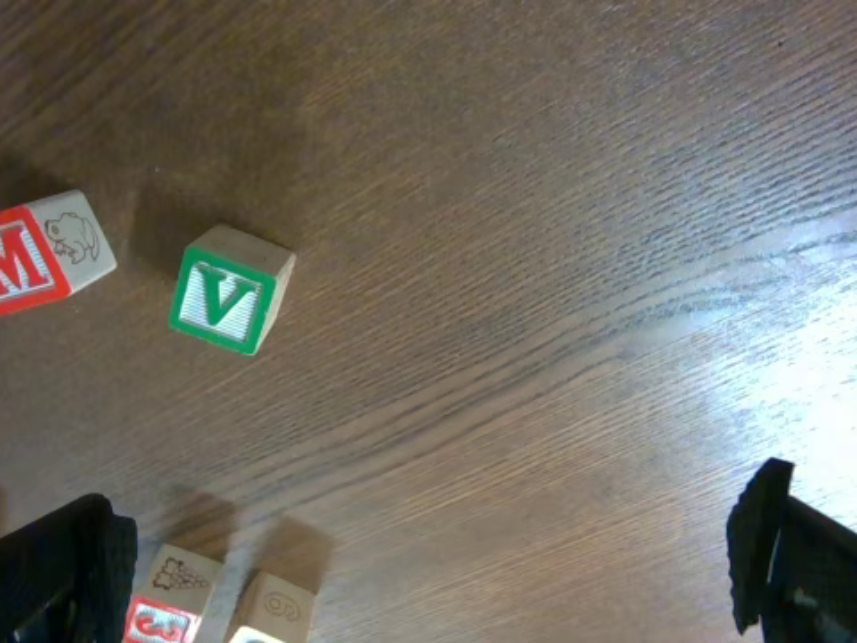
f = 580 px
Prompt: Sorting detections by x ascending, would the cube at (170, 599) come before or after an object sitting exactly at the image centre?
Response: before

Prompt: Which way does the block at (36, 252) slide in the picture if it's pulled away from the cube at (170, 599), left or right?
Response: left

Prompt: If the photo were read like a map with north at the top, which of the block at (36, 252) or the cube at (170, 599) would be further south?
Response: the cube

